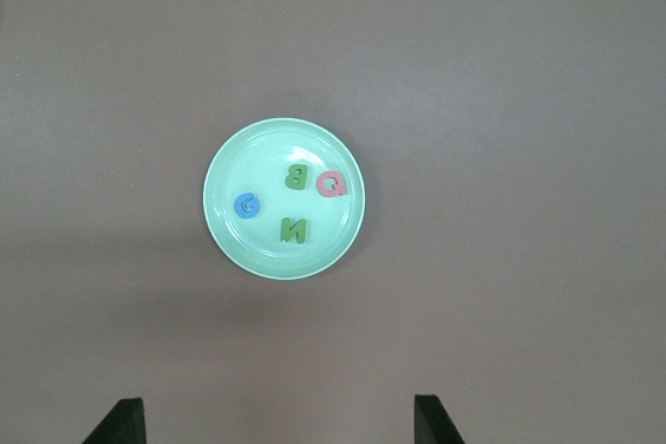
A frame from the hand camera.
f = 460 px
**Any idea how wide the mint green plate at (x=285, y=188) is? I need it in cm. Answer in a sentence.**
That'd be about 19.7 cm.

**Say the depth of the mint green plate at (x=285, y=188). I need it in cm. Tell me briefly.**
Roughly 57.8 cm from the viewpoint.

